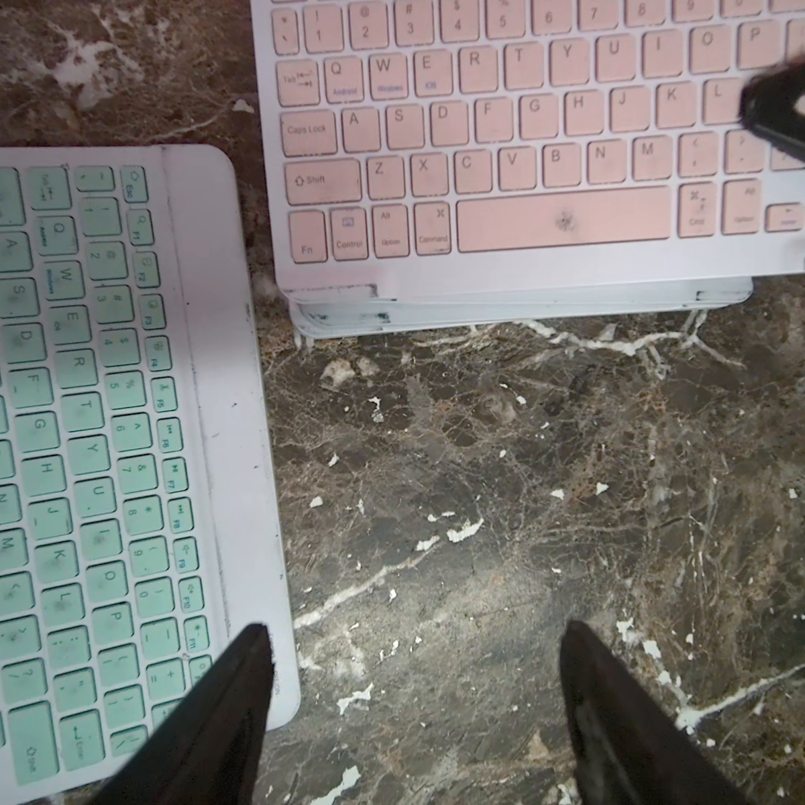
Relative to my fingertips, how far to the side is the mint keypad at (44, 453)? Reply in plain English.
That's 153 mm to the left.
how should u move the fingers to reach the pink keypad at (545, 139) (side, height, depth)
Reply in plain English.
I'd say 51 mm to the right, 90 mm up and 134 mm forward.
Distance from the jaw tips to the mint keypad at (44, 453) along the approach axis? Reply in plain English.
Something like 95 mm.
